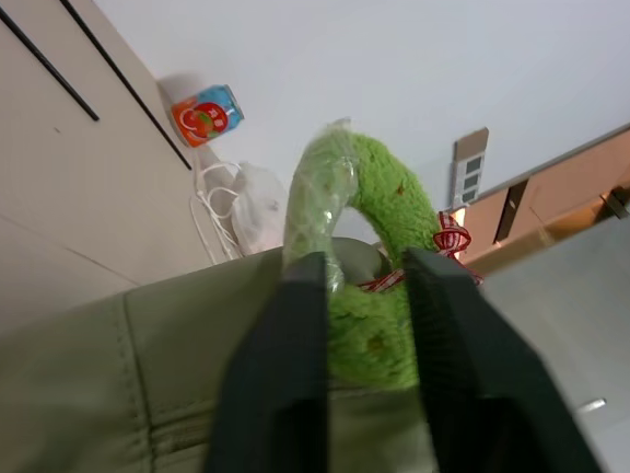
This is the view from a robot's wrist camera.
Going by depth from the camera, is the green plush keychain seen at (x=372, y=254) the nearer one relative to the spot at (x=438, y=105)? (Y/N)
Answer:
Y
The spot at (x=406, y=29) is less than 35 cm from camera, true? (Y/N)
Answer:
N
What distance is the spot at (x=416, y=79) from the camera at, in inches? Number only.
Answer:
30.8
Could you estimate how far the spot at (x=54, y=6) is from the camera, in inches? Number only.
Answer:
15.3
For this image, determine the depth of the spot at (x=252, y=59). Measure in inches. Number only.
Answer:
24.9
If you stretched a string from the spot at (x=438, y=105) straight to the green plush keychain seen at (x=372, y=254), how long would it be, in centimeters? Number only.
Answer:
82.6
